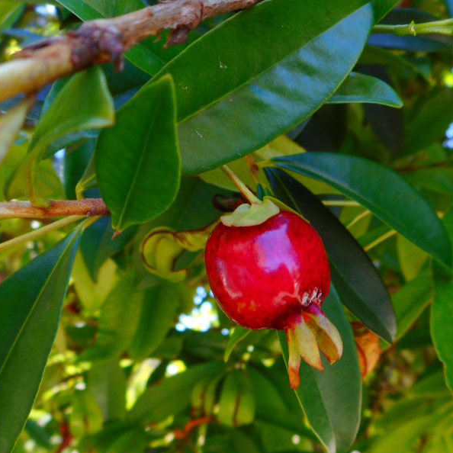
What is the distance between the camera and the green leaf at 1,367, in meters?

0.134 meters or so.

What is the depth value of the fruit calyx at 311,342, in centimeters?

11.6 centimeters, roughly.

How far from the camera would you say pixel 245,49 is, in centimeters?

I'd estimate 12.0 centimeters.

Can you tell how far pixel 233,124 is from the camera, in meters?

The camera is 0.120 meters from pixel 233,124.

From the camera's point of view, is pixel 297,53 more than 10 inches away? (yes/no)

No.

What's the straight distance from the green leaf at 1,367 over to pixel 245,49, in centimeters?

The distance is about 7.8 centimeters.

